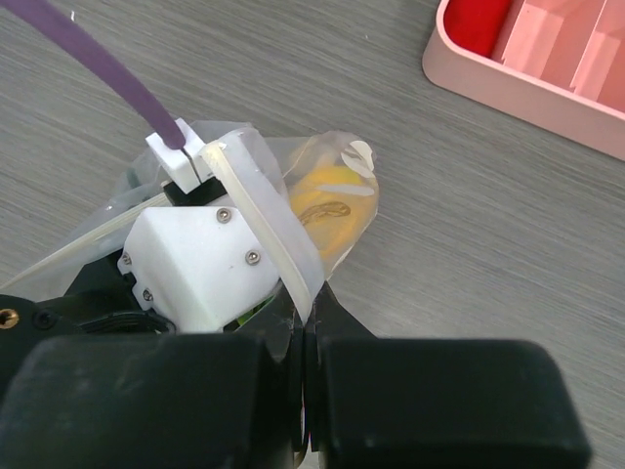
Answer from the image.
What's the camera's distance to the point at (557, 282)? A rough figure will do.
It's about 37 centimeters away.
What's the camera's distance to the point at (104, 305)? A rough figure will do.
It's about 16 centimeters away.
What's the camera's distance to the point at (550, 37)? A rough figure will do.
It's about 36 centimeters away.
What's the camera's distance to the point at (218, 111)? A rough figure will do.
It's about 37 centimeters away.
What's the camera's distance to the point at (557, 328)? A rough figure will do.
It's about 37 centimeters away.
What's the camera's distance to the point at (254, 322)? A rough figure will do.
It's about 9 centimeters away.
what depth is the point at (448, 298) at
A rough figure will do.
It's 37 centimeters away.
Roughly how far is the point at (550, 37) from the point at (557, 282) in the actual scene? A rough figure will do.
That's roughly 24 centimeters.
